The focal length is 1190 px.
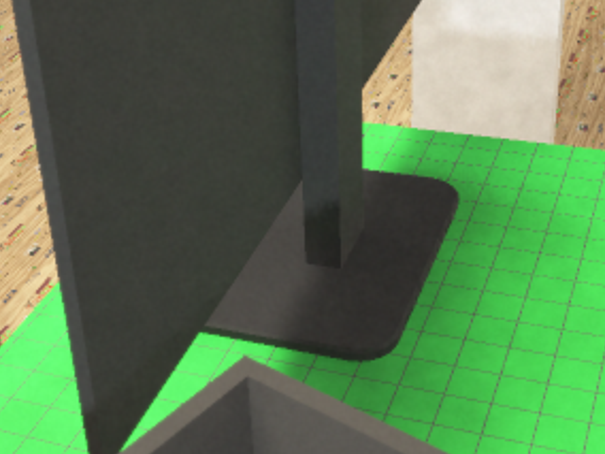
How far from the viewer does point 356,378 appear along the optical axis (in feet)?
2.374

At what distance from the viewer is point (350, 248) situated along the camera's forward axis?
0.821 metres

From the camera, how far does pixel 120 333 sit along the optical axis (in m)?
0.548

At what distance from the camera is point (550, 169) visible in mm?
929

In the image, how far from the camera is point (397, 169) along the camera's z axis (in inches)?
36.93

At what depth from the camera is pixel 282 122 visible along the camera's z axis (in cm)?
72.7

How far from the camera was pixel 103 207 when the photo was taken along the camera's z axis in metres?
0.513

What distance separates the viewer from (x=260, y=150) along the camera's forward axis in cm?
69.8

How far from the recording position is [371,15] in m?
0.890

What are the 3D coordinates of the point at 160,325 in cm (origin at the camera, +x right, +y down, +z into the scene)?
(-7.1, 4.9, 59.2)
